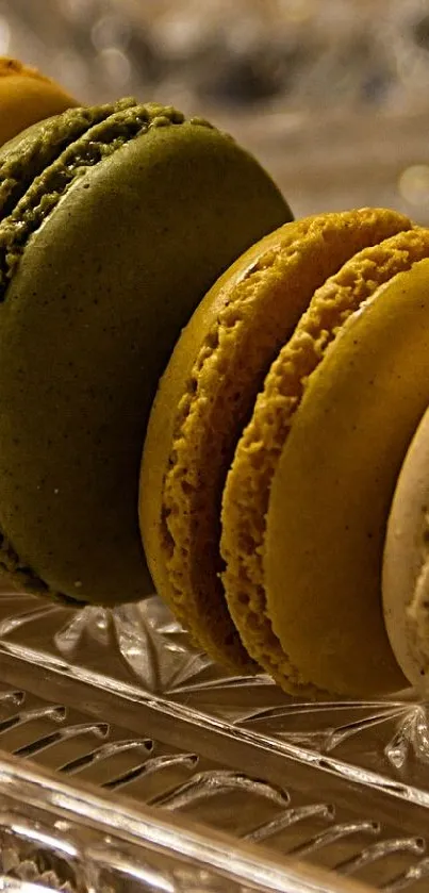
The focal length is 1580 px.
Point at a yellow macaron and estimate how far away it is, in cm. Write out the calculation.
Pixel: (225, 409)
Endpoints: (165, 596), (301, 221)
Span in the image = √((301 - 165)² + (596 - 221)²) = 399 px
Real span ≈ 3.7 cm
Distance = focal length · real span / span in the image = 1580 · 3.7 / 399 = 14.7 cm
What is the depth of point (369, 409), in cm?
13.7
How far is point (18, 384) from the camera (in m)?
0.150
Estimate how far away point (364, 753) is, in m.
0.161
